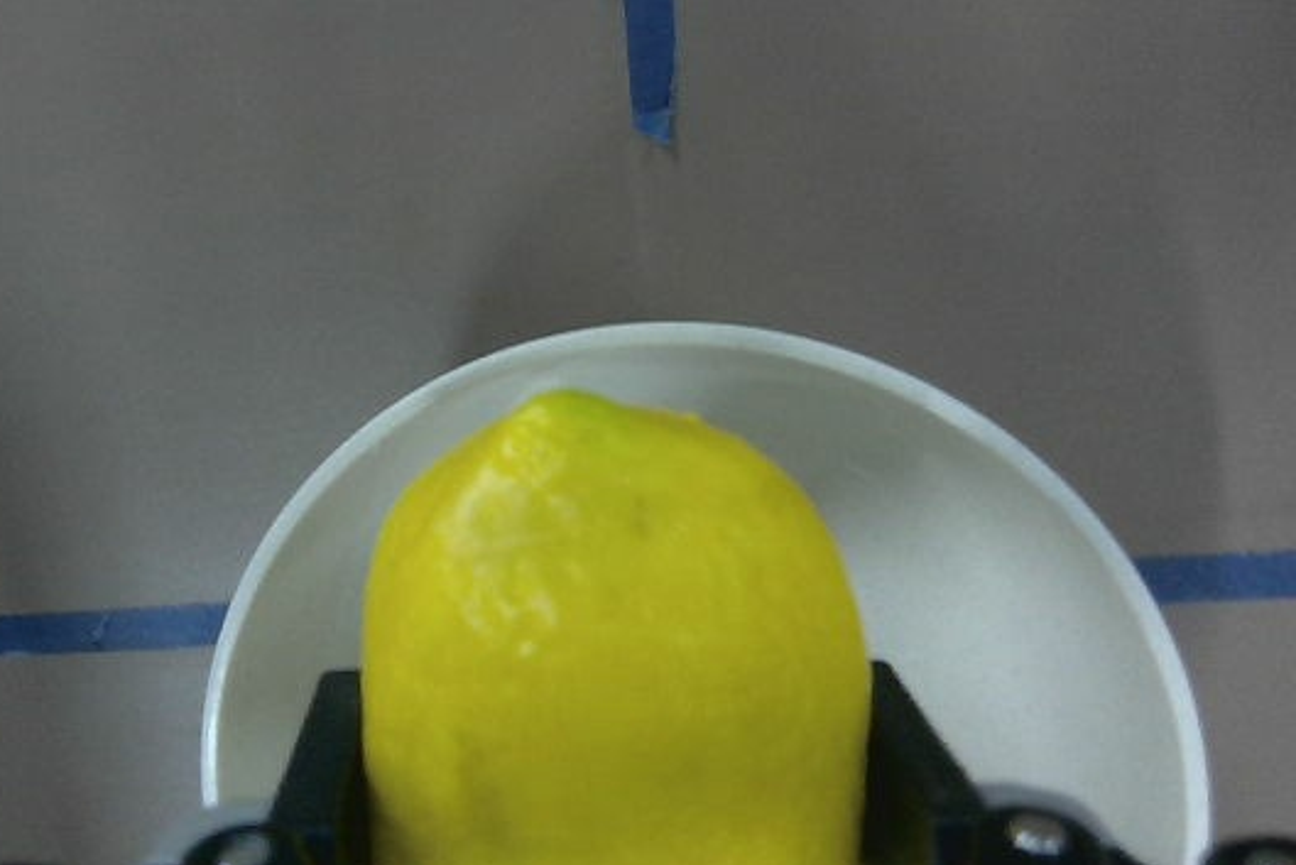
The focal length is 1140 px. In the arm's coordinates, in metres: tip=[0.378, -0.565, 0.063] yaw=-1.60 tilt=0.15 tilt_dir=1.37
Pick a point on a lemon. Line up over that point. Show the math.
Lemon: pixel (618, 679)
Where the gripper would land: (601, 724)
Error right in the picture ≈ 0.005 m
Error up in the picture ≈ 0.022 m
Picture right, in the arm's axes = (cos(yaw), sin(yaw)) = (cos(-1.60), sin(-1.60)) = (-0.029, -1.000)
Picture up, in the arm's axes = (-sin(yaw), cos(yaw)) = (1.000, -0.029)
Move = error right * picture right + error up * picture up = 0.005 * (-0.029, -1.000) + 0.022 * (1.000, -0.029) = (0.022, -0.006) m
Goal = tip + move = (0.378, -0.565) + (0.022, -0.006) = (0.400, -0.571) m
Distance to move = sqrt(0.022^2 + (-0.006)^2) = 0.023 m
Lined up to begin with (within 0.02 m)? 0.023 >= 0.02, so no
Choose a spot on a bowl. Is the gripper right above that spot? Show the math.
Bowl: pixel (1015, 618)
Where the gripper would land: (601, 724)
Error right in the picture ≈ 0.074 m
Error up in the picture ≈ -0.008 m (as if seen from straight overhead; perspective puts the point's pixel above the landing spot)
Picture right, in the arm's axes = (cos(yaw), sin(yaw)) = (cos(-1.60), sin(-1.60)) = (-0.029, -1.000)
Picture up, in the arm's axes = (-sin(yaw), cos(yaw)) = (1.000, -0.029)
Move = error right * picture right + error up * picture up = 0.074 * (-0.029, -1.000) + (-0.008) * (1.000, -0.029) = (-0.010, -0.074) m
Goal = tip + move = (0.378, -0.565) + (-0.010, -0.074) = (0.368, -0.639) m
Distance to move = sqrt((-0.010)^2 + (-0.074)^2) = 0.075 m
Lined up (within 0.02 m)? 0.075 >= 0.02, so no
